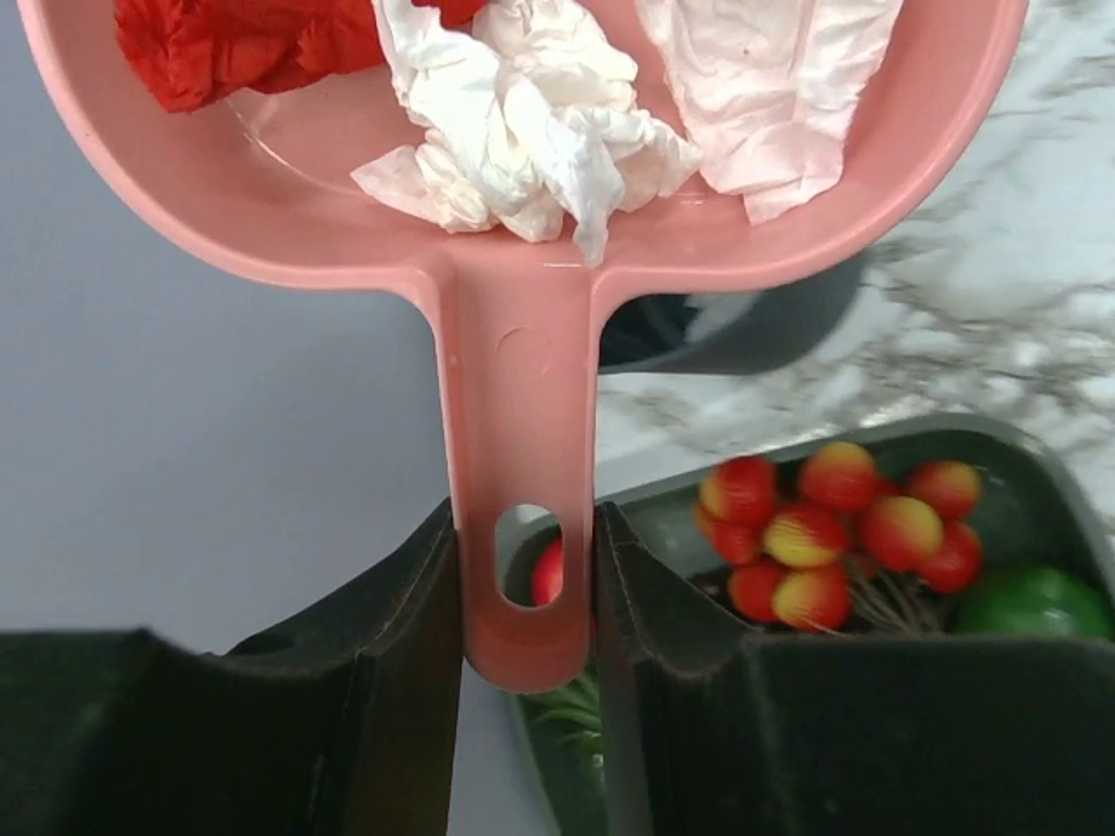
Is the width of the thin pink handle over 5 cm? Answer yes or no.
no
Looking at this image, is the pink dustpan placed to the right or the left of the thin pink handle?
left
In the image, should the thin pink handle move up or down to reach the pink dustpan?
up
